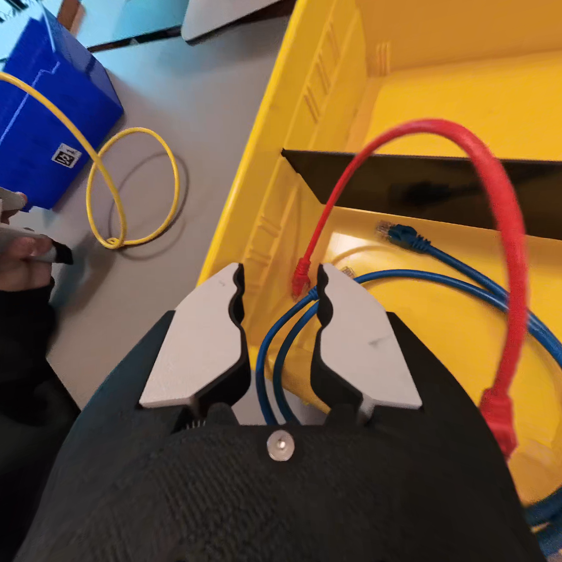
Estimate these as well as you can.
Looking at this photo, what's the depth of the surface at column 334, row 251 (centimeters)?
20.9 cm
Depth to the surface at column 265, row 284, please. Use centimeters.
18.3 cm
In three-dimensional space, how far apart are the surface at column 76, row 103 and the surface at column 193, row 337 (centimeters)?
52.4 cm
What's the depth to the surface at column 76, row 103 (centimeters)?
38.1 cm
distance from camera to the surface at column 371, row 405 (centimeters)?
6.2 cm
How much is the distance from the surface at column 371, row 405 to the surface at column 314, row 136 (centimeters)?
18.5 cm
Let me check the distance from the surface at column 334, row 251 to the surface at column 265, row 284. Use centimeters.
7.1 cm
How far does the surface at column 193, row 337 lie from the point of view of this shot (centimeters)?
8.0 cm
